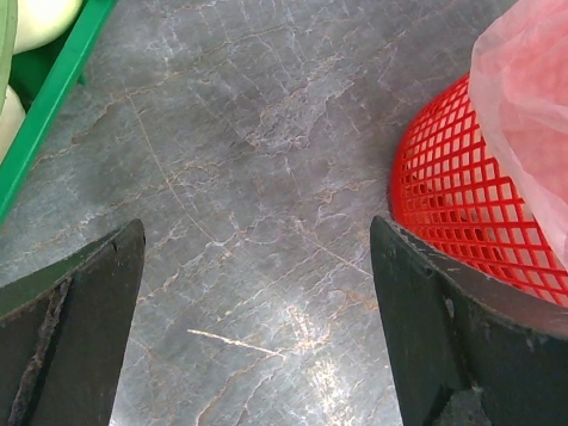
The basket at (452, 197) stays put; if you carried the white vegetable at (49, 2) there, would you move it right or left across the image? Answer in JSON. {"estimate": "right"}
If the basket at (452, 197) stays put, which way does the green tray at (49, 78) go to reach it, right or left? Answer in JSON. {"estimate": "right"}
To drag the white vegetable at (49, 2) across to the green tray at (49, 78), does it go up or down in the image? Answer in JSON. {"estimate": "down"}
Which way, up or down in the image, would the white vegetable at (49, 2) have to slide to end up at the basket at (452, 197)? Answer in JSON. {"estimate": "down"}
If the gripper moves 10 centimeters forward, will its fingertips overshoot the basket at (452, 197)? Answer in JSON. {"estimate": true}
